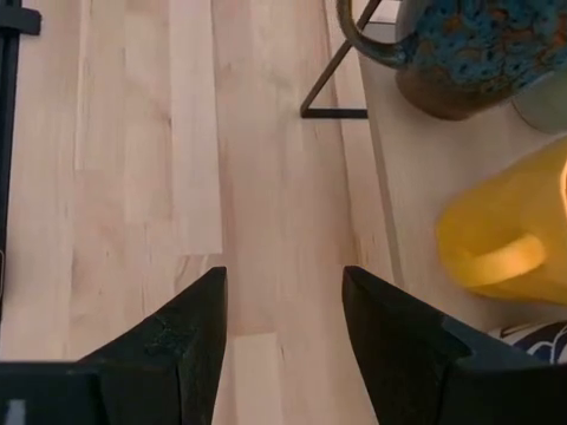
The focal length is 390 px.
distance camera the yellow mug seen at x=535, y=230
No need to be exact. ~17 cm
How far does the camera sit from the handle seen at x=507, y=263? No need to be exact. ~17 cm
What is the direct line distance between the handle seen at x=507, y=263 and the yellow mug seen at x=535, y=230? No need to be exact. ~2 cm
